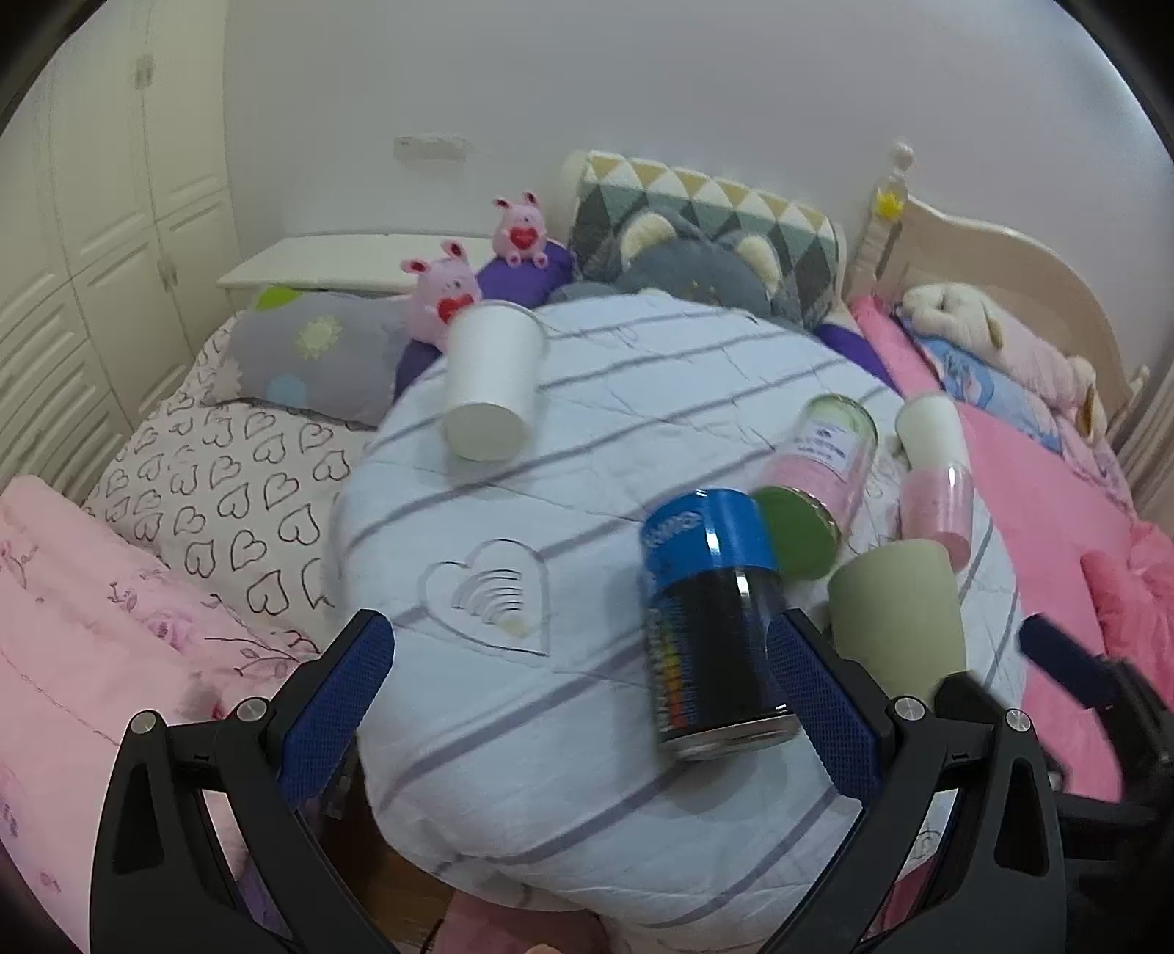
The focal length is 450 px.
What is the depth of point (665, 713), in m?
0.16
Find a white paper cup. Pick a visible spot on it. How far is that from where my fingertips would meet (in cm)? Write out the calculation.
Where the fingertips would meet: at (576, 600), depth ≈ 13.1 cm
White paper cup: at (495, 339), depth ≈ 27.0 cm
Ahead = object depth − fingertip depth = 27.0 − 13.1 = 13.9 cm
Right of the fingertips ≈ -5.1 cm
Down from the fingertips ≈ -12.4 cm
Total distance = √(ahead² + right² + down²) = √(13.9² + (-5.1)² + (-12.4)²) = 19.3 cm
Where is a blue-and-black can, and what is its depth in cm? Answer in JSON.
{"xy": [715, 584], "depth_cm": 17.5}
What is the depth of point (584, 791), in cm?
16.0
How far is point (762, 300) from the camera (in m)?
0.88
